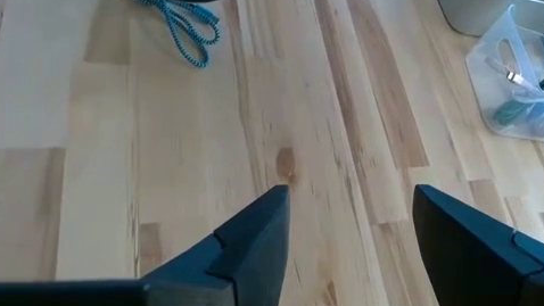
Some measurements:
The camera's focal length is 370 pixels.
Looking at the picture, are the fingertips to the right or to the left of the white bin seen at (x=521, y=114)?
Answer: left
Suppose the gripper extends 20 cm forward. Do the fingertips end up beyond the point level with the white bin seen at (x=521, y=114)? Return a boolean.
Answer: false
